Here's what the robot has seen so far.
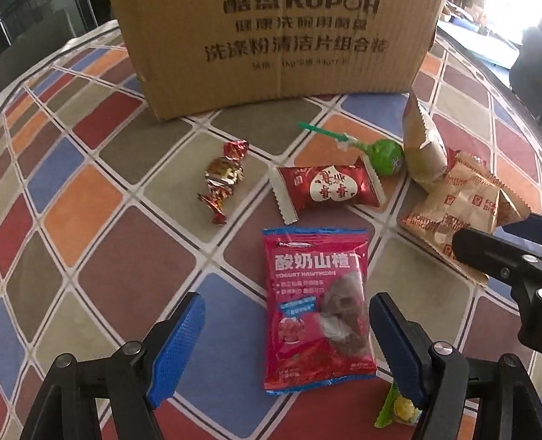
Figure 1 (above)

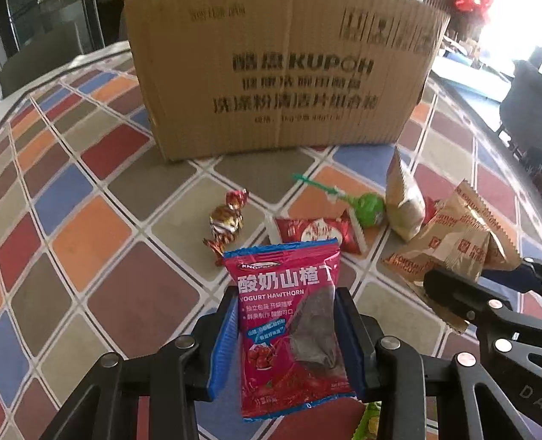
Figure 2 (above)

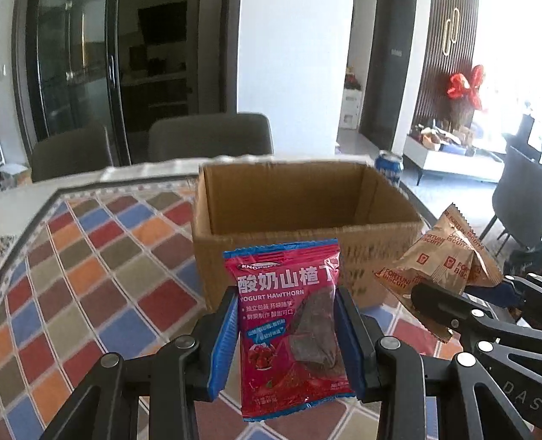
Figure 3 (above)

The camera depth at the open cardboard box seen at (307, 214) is 38.9 centimeters.
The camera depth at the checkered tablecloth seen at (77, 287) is 33.0 centimeters.
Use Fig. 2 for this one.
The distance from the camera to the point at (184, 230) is 18.5 centimeters.
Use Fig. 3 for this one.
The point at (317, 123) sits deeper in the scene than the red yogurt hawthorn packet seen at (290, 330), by 135.1 centimeters.
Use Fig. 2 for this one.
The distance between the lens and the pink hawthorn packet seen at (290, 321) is 10.6 centimeters.
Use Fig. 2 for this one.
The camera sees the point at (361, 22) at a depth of 13.2 centimeters.
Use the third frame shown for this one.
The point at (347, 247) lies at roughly 24.0 centimeters from the camera.
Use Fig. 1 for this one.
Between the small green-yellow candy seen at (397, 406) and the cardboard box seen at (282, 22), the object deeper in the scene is the cardboard box.
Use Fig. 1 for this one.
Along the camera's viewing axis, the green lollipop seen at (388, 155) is 14.5 centimeters out.
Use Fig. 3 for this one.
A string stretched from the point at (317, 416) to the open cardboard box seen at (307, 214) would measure 27.6 centimeters.
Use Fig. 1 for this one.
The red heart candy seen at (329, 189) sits 13.8 centimeters from the camera.
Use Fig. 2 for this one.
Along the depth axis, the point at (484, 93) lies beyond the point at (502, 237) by 173.6 centimeters.
